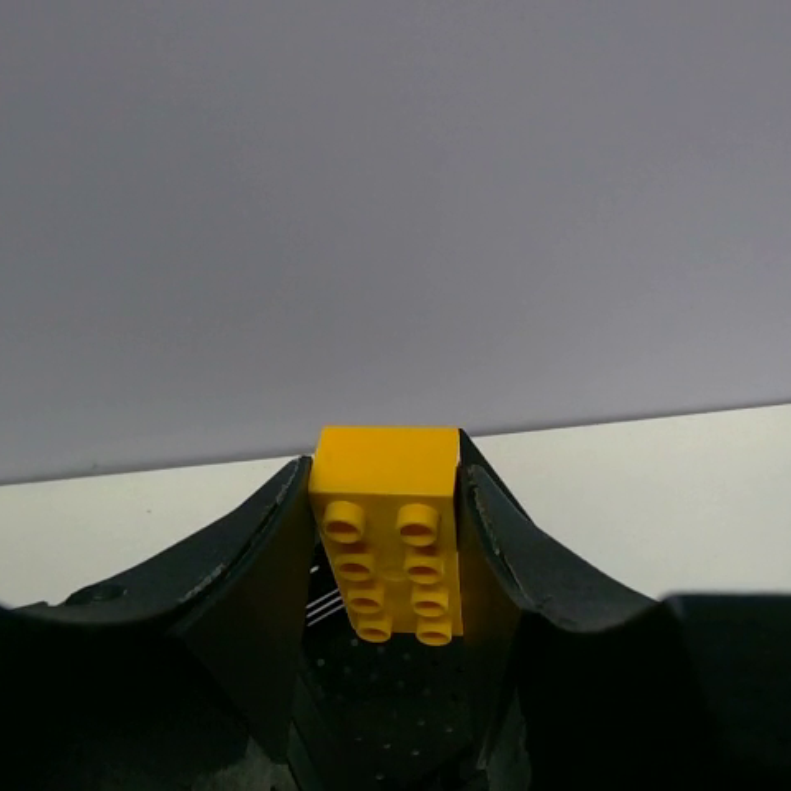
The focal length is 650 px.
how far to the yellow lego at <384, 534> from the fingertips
1.6 centimeters.
